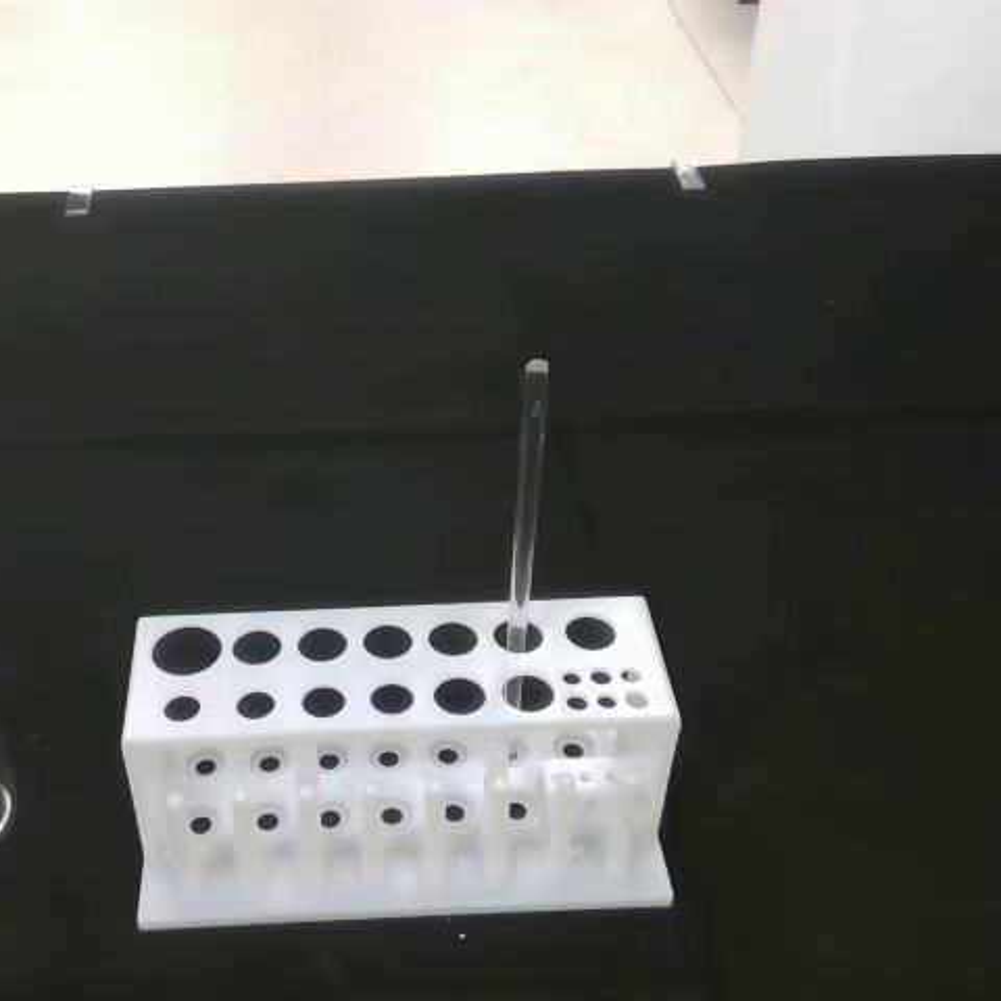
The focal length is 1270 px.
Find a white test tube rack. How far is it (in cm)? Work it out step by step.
Location: (403, 783)
Edge pixels: (127, 774), (675, 749)
Apparent span = √((675 - 127)² + (774 - 749)²) = 549 px
Real span ≈ 22.7 cm
Distance = focal length · real span / apparent span = 1270 · 22.7 / 549 = 52.5 cm
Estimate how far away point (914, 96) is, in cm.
148.1
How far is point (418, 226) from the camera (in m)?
1.011
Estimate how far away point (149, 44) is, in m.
3.102
